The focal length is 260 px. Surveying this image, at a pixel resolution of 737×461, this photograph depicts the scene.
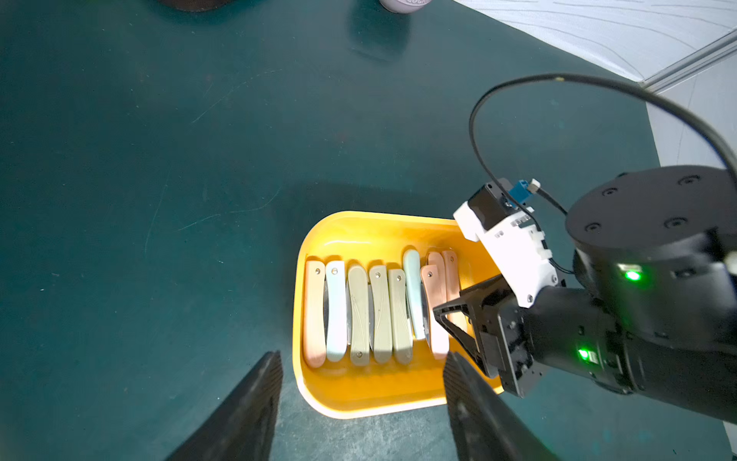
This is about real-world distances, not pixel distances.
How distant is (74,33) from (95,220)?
0.611 feet

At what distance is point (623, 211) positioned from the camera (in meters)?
0.123

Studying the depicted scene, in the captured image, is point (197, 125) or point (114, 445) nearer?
point (114, 445)

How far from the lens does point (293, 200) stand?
0.959 feet

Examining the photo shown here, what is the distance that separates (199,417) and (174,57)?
344 mm

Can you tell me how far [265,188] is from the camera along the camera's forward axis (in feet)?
0.937

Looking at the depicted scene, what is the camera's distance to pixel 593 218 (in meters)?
0.131

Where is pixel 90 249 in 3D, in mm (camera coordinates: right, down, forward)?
(-245, 21, 229)

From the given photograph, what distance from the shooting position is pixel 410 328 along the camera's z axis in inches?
11.91

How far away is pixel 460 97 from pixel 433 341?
340 mm

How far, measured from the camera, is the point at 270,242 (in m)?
0.276

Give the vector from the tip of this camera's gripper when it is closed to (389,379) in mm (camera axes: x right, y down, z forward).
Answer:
(24, 96, 165)

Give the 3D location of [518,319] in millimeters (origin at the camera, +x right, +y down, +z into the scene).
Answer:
(115, 67, 194)

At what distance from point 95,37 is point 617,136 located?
2.727 ft

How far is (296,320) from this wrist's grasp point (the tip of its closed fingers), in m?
0.129

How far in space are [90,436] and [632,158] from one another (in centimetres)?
87.4

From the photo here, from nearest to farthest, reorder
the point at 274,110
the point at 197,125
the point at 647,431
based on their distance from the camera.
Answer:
the point at 197,125 < the point at 274,110 < the point at 647,431

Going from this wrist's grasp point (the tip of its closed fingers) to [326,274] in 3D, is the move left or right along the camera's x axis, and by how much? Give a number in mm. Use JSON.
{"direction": "left", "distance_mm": 42}

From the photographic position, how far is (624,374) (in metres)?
0.145

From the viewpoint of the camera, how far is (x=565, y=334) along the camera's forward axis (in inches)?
6.72

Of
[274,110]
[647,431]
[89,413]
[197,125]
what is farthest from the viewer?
[647,431]

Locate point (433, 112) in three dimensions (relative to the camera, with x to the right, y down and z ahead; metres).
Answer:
(0.101, -0.155, 0.382)

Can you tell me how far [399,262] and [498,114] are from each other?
29.9 centimetres

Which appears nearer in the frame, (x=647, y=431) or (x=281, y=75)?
(x=281, y=75)

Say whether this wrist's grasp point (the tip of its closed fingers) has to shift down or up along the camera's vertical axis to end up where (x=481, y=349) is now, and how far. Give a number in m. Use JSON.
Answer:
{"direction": "down", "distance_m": 0.043}

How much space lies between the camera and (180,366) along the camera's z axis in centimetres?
23.2
